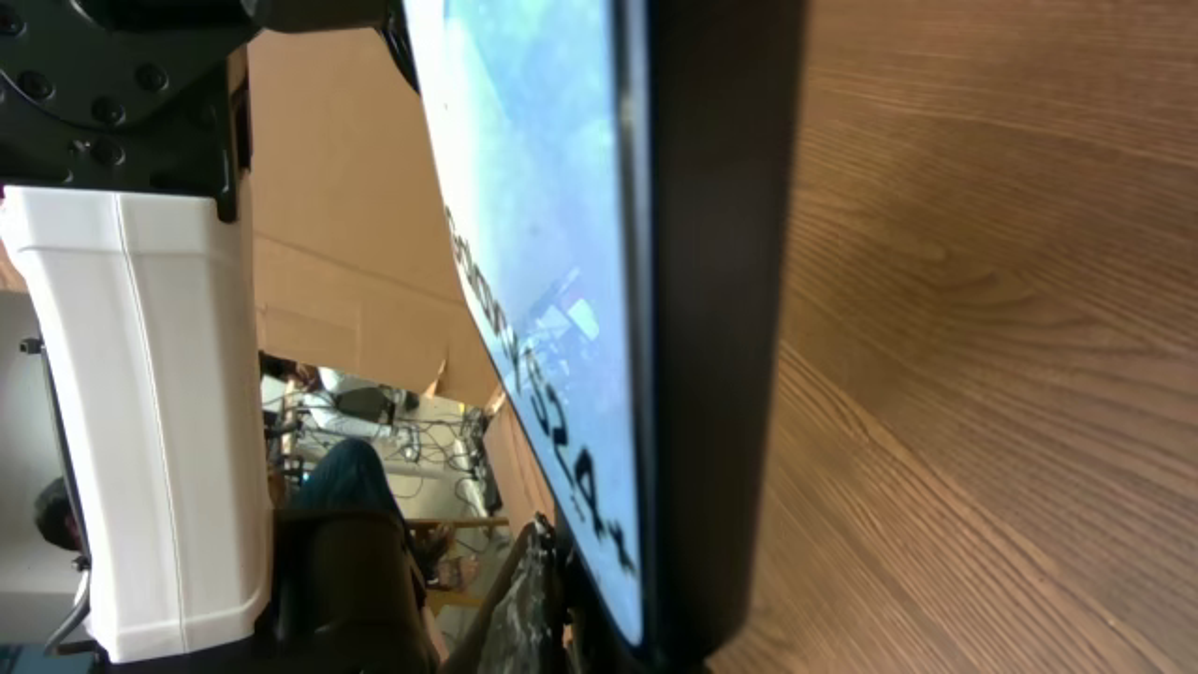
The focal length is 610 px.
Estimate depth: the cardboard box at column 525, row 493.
79.3 centimetres
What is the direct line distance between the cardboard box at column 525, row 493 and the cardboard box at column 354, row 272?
35.6 centimetres
